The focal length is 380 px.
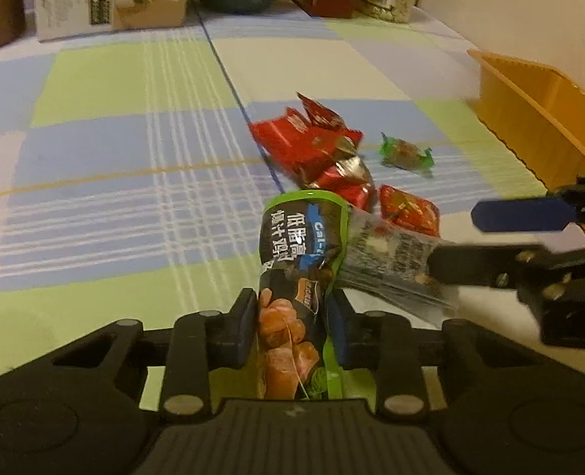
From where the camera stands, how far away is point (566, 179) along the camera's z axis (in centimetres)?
26.3

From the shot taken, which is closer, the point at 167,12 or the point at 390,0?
the point at 167,12

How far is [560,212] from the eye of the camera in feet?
0.50

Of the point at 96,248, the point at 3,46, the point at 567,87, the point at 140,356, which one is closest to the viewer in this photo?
the point at 140,356

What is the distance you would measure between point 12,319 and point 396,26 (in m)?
0.60

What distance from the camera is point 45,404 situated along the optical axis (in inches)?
2.12

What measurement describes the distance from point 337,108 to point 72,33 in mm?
313

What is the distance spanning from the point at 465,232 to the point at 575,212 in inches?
3.77

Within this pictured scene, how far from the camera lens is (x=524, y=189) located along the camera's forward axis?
0.942ft

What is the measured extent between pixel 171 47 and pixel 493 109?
0.34m

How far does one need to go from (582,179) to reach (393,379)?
0.17 meters

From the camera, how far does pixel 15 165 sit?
207 millimetres

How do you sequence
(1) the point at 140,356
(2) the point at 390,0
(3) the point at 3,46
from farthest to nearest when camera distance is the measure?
(2) the point at 390,0 → (3) the point at 3,46 → (1) the point at 140,356

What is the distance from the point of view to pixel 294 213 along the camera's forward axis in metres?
0.17

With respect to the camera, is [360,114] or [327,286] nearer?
[327,286]

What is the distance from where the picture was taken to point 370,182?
8.53 inches

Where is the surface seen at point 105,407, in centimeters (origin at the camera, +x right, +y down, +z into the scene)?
(-3.4, 3.1, 5.7)

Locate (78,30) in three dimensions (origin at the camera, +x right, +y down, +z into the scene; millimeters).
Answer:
(-245, -230, 330)

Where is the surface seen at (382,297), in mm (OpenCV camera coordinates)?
(47, 32, 194)

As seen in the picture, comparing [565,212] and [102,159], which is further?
[102,159]

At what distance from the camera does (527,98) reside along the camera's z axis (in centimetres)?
26.6

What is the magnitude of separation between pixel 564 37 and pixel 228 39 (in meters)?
0.48

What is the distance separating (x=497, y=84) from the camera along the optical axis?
0.30 metres
